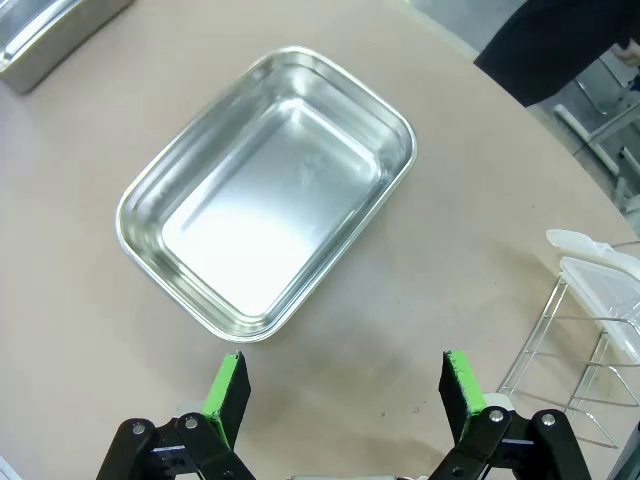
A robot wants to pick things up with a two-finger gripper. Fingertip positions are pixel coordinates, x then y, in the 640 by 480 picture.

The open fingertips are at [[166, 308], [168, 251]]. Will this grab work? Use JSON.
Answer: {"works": false, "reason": "slips"}

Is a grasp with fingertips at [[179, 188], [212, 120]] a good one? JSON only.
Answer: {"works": false, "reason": "too_narrow"}

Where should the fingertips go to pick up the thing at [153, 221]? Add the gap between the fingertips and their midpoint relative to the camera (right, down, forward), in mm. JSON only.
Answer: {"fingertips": [[170, 131], [223, 176]], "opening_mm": 57, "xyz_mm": [-89, -68, 244]}

